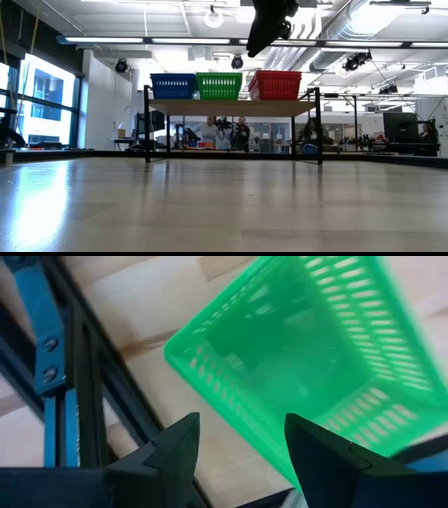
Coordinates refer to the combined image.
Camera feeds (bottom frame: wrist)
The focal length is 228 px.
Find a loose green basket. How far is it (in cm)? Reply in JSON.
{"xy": [315, 361], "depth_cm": 18.4}
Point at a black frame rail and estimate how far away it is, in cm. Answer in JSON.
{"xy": [91, 375], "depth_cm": 13.3}
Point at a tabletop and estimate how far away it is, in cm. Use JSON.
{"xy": [175, 298], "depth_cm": 16.3}
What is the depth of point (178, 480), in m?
0.071
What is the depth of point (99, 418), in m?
0.126
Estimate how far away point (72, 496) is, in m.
0.034
